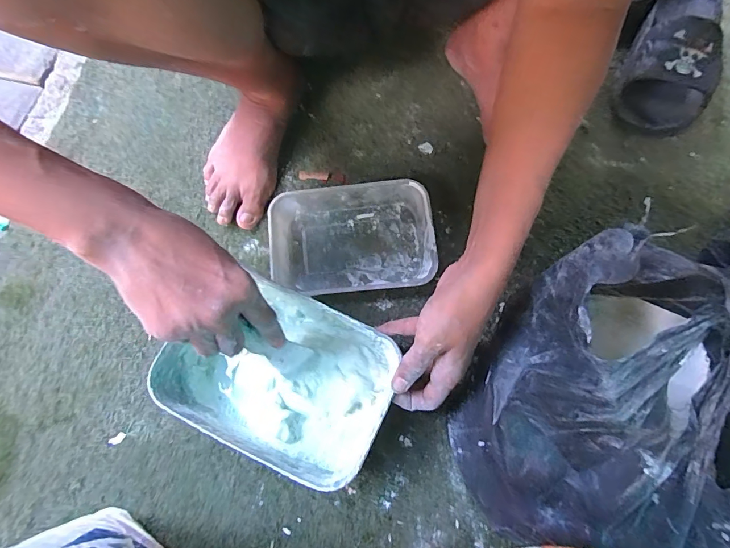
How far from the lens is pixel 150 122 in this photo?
20.39 inches

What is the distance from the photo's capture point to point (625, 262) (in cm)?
23.9

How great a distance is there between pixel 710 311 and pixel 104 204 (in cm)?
36.0

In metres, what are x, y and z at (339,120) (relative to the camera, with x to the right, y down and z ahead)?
(-0.032, -0.195, 0.511)

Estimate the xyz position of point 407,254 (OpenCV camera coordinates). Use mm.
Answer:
(48, -22, 458)

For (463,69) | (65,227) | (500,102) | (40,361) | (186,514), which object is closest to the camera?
(65,227)

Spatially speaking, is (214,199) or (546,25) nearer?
(546,25)

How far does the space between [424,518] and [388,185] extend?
1.106 feet

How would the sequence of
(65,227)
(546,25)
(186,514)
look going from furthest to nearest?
(186,514) → (546,25) → (65,227)

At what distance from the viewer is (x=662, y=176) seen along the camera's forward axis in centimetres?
48.2

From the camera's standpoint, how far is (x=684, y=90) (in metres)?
0.473

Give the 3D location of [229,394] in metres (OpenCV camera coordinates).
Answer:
(-0.136, 0.120, 0.404)

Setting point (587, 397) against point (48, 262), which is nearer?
point (587, 397)

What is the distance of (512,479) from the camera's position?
1.040 ft

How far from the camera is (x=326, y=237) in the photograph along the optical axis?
46.1 centimetres

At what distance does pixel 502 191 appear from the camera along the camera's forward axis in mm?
296

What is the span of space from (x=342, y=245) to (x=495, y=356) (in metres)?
0.206

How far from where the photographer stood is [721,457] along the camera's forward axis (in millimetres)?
269

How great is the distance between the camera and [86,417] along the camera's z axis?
414 millimetres

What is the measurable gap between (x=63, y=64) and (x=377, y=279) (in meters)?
0.556

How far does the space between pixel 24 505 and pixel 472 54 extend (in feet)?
2.165

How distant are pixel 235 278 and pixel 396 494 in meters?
0.275

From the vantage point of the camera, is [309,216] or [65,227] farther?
[309,216]
